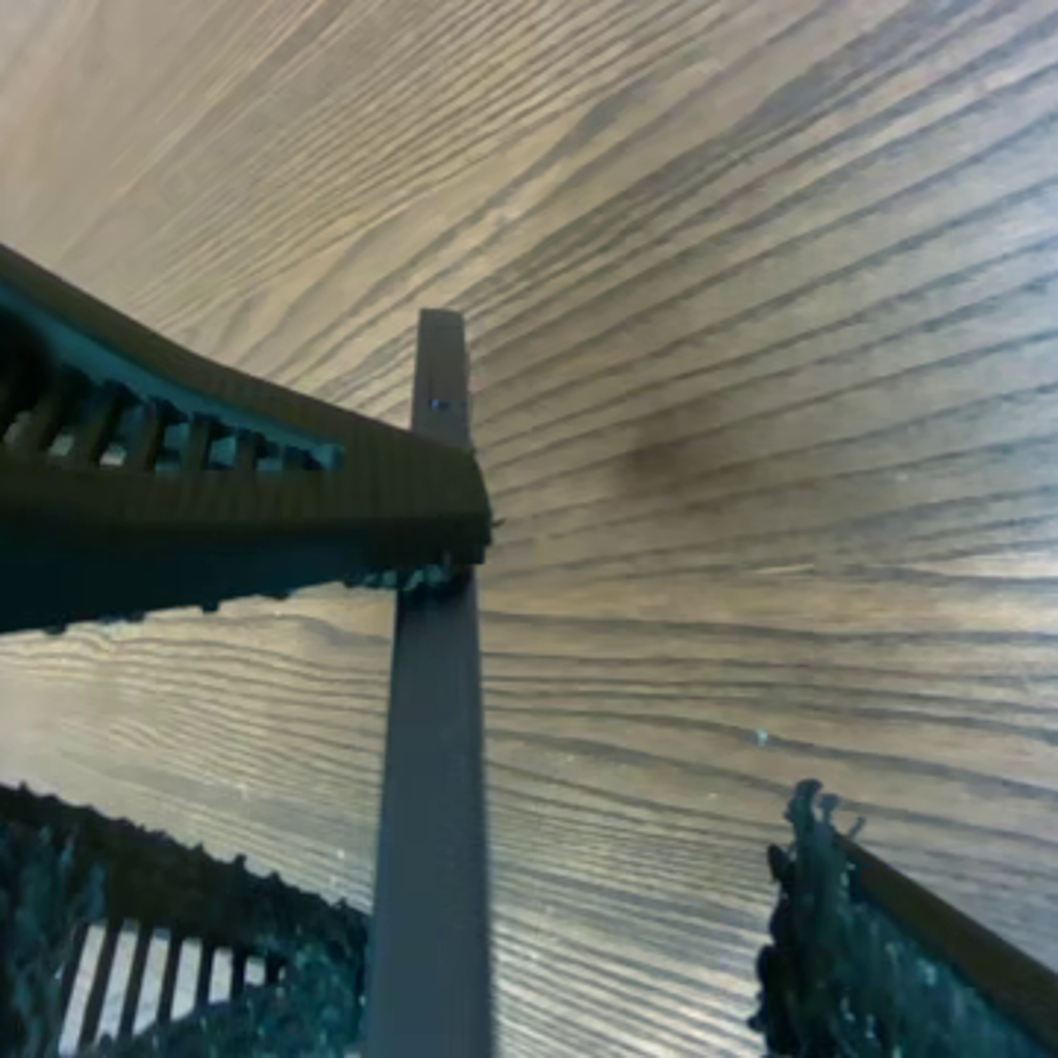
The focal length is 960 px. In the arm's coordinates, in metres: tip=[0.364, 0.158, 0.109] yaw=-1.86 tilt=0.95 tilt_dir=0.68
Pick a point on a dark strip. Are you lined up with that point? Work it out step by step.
Dark strip: pixel (427, 988)
Going straight down, the gripper lands at: (930, 738)
Gap right in the picture ~ 0.028 m, after correcting for the viewing angle (in raw pixels, the point is left of the landing spot)
Gap up in the picture ~ 0.004 m
Picture right, in the arm's axes = (cos(yaw), sin(yaw)) = (cos(-1.86), sin(-1.86)) = (-0.285, -0.958)
Picture up, in the arm's axes = (-sin(yaw), cos(yaw)) = (0.958, -0.285)
Move = gap right * picture right + gap up * picture up = 0.028 * (-0.285, -0.958) + 0.004 * (0.958, -0.285) = (-0.004, -0.028) m
Target = tip + move = (0.364, 0.158) + (-0.004, -0.028) = (0.360, 0.130) m
Distance to move = sqrt((-0.004)**2 + (-0.028)**2) = 0.028 m
Lined up (within 0.02 m)? 0.028 >= 0.02, so no
